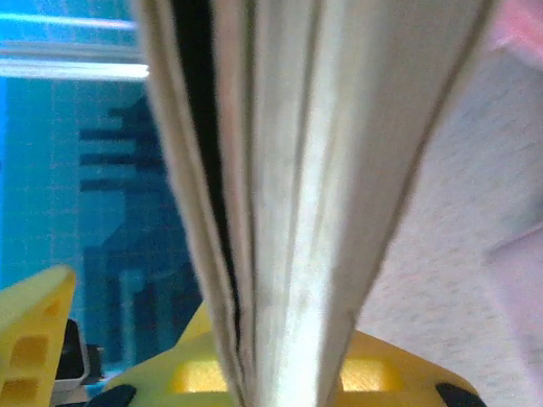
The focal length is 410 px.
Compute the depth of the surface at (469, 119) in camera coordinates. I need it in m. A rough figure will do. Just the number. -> 0.25
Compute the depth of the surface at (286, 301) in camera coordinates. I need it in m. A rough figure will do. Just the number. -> 0.06
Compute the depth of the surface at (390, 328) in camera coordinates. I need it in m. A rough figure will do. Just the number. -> 0.35
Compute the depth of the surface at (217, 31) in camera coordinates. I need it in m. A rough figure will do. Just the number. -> 0.04
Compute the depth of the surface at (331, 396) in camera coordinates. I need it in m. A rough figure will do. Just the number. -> 0.06
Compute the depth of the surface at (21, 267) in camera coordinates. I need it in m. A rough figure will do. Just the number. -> 0.61
